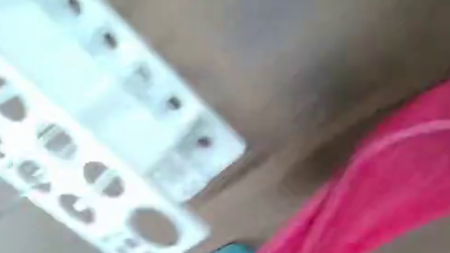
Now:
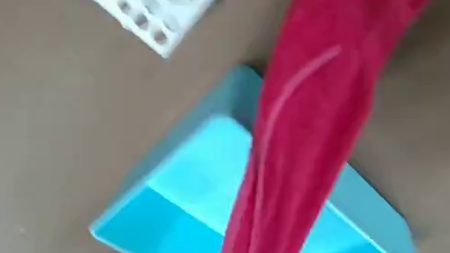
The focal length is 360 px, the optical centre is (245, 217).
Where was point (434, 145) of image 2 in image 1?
out of view
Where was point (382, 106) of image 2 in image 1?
out of view
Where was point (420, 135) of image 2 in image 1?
out of view
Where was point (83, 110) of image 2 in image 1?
[82, 251]
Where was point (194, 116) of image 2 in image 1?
out of view
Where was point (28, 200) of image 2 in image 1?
out of view
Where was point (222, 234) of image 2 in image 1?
out of view
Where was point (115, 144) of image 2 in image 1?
out of view
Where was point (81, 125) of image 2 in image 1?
out of view
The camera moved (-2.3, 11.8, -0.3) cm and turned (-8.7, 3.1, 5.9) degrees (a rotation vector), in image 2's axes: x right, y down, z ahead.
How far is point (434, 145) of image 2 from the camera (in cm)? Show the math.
Same point in image 1: out of view, so can't triangulate
Depth by eye ≈ 37.6 cm
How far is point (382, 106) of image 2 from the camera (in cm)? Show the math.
Same point in image 1: out of view, so can't triangulate
Depth by eye ≈ 35.0 cm
